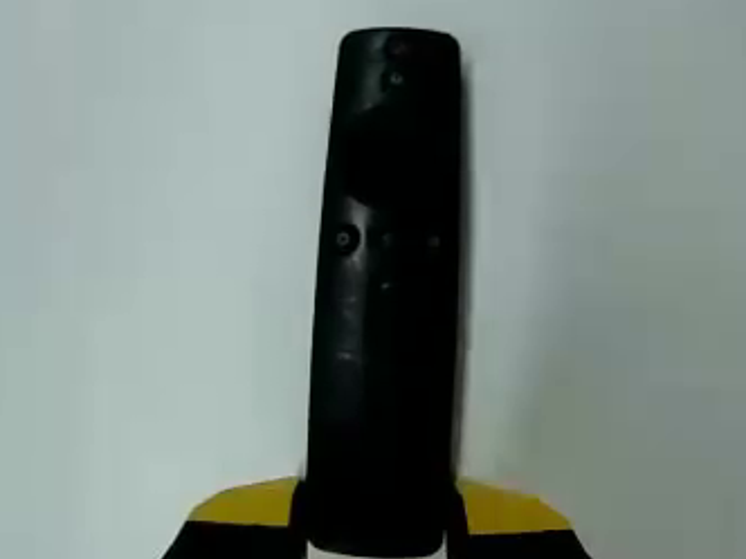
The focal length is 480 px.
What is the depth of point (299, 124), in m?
0.15
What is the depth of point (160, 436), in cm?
13.1
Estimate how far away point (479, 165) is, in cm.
14.4
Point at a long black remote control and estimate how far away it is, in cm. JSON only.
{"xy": [376, 499], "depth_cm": 10.3}
